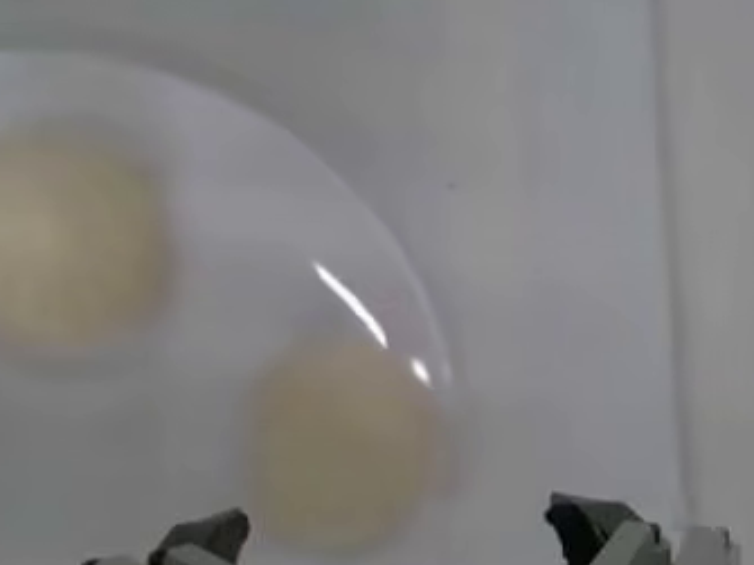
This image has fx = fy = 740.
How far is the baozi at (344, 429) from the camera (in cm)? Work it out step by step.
Physical size ≈ 9.7 cm
Endpoints: (344, 338), (344, 554)
Size in pixels = 554 - 338 = 216 px
Depth = focal length × physical size / size in pixels = 740 × 9.7 / 216 = 33.2 cm
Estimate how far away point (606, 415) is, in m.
0.414
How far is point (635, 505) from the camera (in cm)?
41.3
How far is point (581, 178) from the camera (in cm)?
43.5
